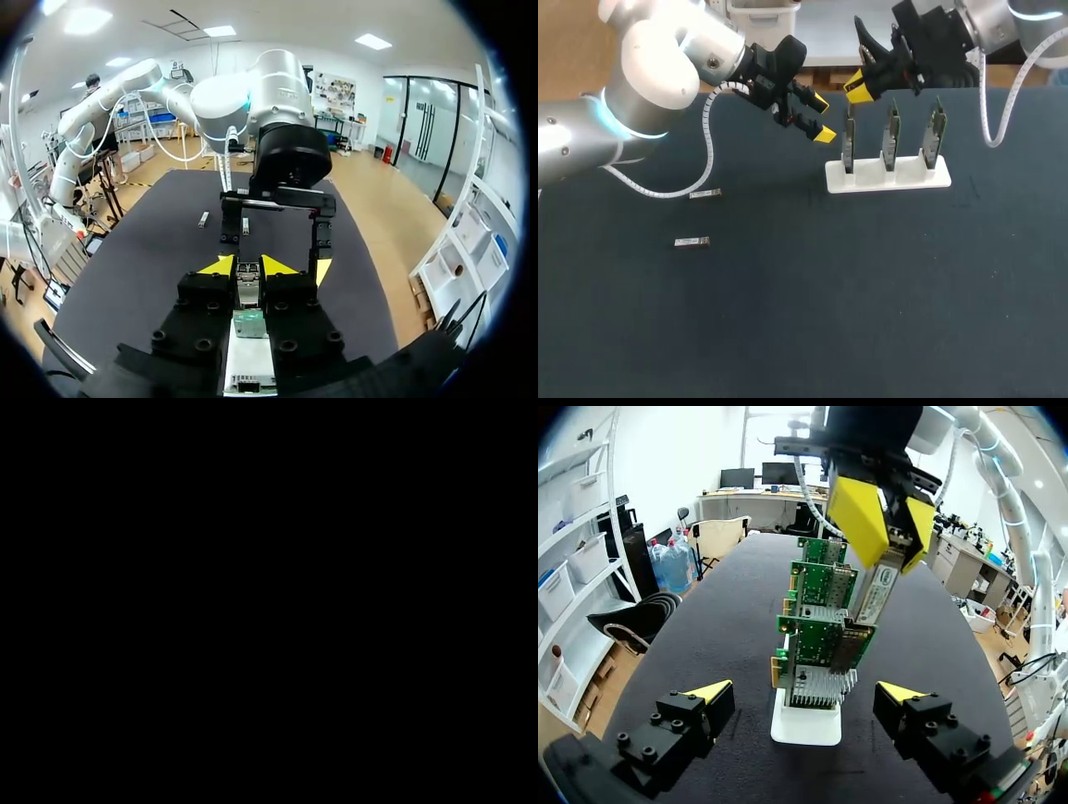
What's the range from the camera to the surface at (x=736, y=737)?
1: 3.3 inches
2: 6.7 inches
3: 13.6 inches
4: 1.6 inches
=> 2
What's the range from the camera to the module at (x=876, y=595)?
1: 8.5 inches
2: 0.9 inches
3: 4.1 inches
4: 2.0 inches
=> 3
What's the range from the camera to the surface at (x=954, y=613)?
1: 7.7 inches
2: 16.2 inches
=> 2
